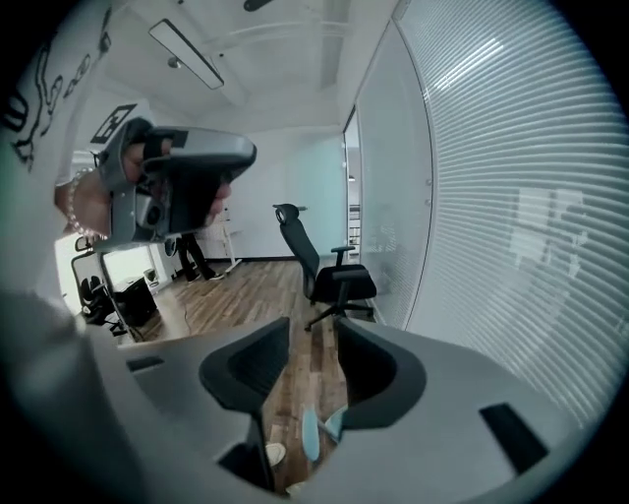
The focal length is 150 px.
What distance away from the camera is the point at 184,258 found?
83.98 inches

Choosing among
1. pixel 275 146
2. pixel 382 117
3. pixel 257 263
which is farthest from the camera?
pixel 257 263

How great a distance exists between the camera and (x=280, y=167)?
246.5cm

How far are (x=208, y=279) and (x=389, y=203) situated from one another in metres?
2.927

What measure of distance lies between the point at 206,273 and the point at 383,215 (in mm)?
2828

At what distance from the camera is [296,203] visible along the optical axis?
8.677 ft

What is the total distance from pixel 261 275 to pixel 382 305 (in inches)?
78.72

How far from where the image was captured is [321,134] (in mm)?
2277

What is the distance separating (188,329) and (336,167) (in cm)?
316.4

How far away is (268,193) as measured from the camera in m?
2.600

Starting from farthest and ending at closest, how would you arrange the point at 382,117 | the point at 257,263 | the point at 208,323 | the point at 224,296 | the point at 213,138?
1. the point at 257,263
2. the point at 224,296
3. the point at 208,323
4. the point at 382,117
5. the point at 213,138

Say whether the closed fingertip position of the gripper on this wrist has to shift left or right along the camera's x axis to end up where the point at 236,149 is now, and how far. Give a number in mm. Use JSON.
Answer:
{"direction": "left", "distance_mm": 64}

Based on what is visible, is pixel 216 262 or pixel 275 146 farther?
pixel 216 262

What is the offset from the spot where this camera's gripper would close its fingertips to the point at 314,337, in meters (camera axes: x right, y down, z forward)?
(-0.003, 0.747, 1.116)

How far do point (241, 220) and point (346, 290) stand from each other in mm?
2576

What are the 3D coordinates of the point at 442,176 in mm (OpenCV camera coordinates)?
(568, -320, 500)

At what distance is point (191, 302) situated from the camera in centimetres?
164.8

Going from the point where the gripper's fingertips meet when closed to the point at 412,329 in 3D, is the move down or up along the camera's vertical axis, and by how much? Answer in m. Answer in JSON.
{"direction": "down", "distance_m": 0.448}

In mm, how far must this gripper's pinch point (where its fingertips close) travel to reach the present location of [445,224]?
737

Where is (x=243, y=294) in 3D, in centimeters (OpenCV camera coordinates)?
(-100.5, 64.7, 190.6)

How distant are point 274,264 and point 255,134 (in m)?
2.581

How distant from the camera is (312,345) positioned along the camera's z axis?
1.137 metres

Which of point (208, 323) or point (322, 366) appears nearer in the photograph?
point (322, 366)

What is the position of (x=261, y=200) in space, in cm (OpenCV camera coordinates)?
(-100.3, -91.0, 263.7)

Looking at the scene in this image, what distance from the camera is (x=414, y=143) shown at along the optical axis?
63.3cm

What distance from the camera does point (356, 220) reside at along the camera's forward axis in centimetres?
300.3
